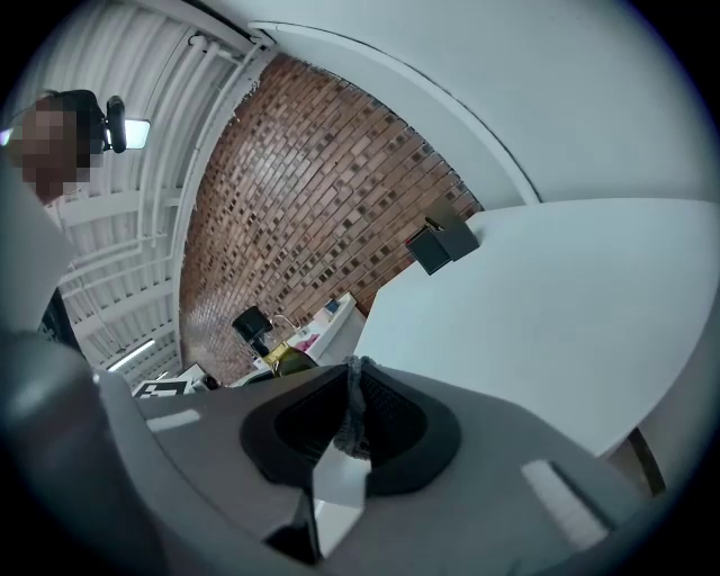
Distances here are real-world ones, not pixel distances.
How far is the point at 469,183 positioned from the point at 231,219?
153.3 cm

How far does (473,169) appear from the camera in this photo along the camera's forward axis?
1.584 feet

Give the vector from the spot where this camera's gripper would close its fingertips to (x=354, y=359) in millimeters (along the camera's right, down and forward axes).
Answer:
(6, -1, 2)

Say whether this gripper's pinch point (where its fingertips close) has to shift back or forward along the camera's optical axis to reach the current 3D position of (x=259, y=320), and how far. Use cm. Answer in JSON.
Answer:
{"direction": "forward", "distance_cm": 4.3}

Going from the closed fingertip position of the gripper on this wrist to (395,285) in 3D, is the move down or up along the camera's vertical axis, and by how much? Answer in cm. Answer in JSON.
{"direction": "up", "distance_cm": 4.1}

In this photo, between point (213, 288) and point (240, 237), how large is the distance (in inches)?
31.93

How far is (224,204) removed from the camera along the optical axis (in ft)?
3.48

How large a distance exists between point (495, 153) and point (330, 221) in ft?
2.54

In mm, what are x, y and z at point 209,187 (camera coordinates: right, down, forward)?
(-1244, -803, 1053)

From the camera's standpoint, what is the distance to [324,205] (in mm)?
866

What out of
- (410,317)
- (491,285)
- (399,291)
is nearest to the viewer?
(491,285)

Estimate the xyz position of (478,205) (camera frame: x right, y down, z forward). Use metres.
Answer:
(0.562, -0.356, 0.648)

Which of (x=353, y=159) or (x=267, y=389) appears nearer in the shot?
(x=267, y=389)

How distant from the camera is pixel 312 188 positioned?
0.85 m

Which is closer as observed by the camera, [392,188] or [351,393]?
[351,393]

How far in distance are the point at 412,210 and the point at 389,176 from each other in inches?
7.87

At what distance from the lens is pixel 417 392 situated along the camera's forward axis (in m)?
0.07

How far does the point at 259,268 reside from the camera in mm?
1156

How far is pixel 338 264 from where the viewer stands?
0.97 meters

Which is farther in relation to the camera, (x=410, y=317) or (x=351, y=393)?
(x=410, y=317)

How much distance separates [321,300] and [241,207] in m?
0.89

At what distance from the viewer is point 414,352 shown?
261mm

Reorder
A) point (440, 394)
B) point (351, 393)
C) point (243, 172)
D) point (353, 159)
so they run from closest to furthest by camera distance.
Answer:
point (440, 394), point (351, 393), point (353, 159), point (243, 172)

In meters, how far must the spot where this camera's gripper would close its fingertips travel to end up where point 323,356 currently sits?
0.57

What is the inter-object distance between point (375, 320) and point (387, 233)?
0.48 metres

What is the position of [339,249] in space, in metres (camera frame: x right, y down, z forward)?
(-0.100, -0.184, 0.932)

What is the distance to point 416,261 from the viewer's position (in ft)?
2.43
